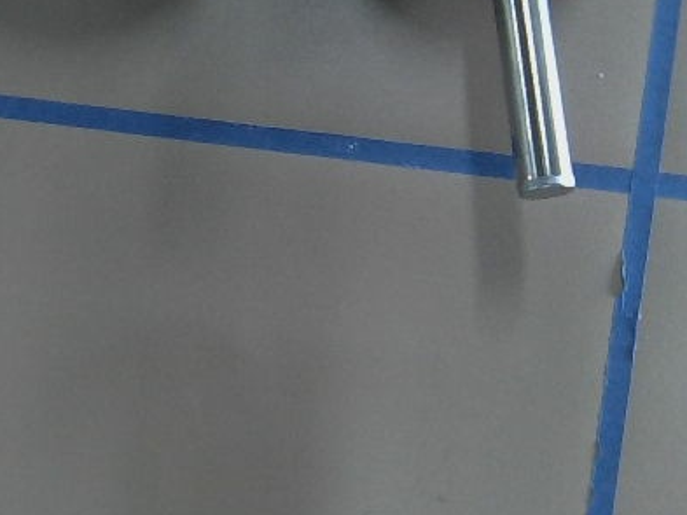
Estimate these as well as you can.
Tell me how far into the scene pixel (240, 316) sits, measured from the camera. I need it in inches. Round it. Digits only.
13
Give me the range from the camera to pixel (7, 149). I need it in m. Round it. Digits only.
0.34
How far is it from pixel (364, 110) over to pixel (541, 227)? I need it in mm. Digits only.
86
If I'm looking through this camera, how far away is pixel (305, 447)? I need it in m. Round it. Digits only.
0.33
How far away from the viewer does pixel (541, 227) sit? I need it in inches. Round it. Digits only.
13
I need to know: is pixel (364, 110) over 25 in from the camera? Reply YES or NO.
NO.
